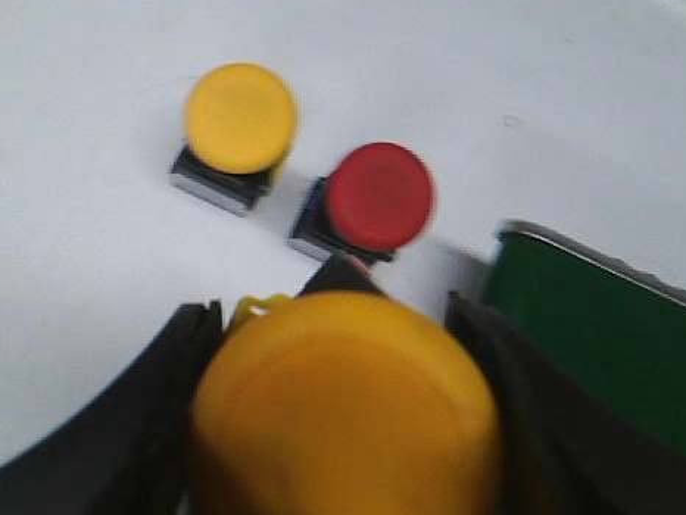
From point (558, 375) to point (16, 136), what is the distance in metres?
0.255

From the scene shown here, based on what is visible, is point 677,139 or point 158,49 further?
point 677,139

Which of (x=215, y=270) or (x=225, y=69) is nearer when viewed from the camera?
(x=225, y=69)

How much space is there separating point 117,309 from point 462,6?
21.3cm

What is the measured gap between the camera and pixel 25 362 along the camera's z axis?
10.94 inches

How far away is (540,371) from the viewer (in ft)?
0.327

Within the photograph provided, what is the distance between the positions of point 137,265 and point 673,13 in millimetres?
297

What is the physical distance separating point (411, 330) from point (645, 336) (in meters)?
0.191

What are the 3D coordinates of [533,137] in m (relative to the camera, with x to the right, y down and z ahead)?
(0.091, -0.057, 0.341)

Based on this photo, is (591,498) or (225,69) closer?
(591,498)

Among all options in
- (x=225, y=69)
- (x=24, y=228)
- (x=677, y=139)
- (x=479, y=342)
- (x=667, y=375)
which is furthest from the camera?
(x=677, y=139)

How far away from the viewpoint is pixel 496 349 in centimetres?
10.5

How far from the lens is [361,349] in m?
0.095

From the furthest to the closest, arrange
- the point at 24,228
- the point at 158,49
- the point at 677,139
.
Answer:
1. the point at 677,139
2. the point at 158,49
3. the point at 24,228

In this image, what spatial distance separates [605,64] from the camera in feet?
1.173

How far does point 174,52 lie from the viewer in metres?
0.307

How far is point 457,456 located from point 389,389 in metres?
0.011

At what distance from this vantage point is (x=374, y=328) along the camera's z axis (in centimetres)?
9.7

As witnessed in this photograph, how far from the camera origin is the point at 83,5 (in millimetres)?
300

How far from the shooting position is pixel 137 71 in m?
0.302

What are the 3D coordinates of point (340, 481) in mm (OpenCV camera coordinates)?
(0, 26, 88)

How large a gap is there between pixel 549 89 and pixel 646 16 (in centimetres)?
7.3

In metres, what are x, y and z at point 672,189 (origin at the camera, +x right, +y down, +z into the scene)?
(0.160, -0.034, 0.355)
